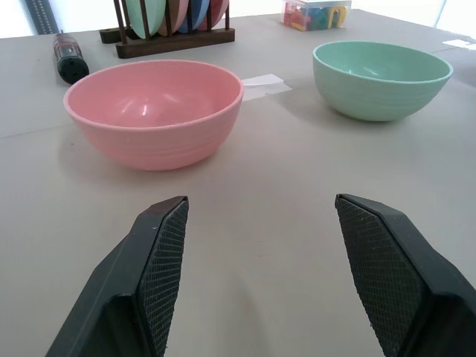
<question>What width must the gripper clear to close on the pink bowl at pixel <155, 110>? Answer in a sentence.</question>
<answer>The true width of the pink bowl at pixel <155, 110> is 119 mm.</answer>
<question>How far back from the lens is the pink bowl at pixel <155, 110>? Answer in a sentence.</question>
<answer>The estimated depth of the pink bowl at pixel <155, 110> from the camera is 299 mm.</answer>
